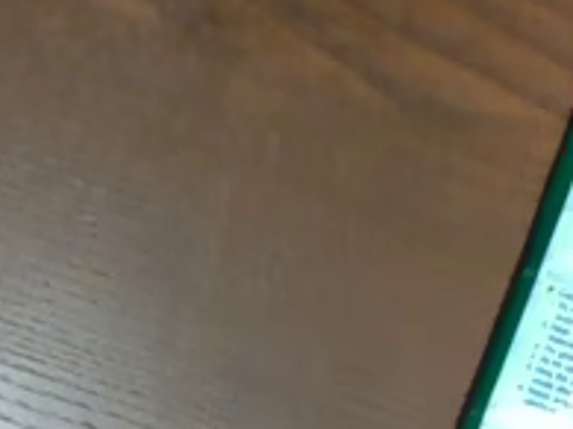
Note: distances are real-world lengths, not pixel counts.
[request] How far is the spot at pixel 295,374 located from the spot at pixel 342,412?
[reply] I'd say 2.0 centimeters.
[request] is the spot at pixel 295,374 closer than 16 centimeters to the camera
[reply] No.
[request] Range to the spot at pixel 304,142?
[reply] Depth: 29.8 centimeters.
